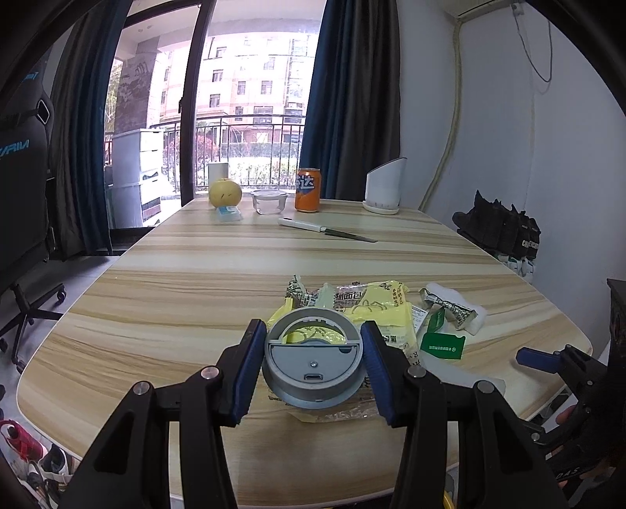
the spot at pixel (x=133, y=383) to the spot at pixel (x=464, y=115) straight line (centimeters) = 192.8
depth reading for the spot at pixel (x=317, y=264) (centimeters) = 35.2
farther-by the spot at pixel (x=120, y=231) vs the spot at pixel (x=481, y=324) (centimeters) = 128.4
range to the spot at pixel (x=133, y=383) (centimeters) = 13.4
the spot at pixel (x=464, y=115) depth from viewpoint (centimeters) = 116.1
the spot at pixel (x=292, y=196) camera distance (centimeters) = 73.9
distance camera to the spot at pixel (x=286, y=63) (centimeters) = 124.3
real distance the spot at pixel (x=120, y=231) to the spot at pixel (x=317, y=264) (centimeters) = 199.2
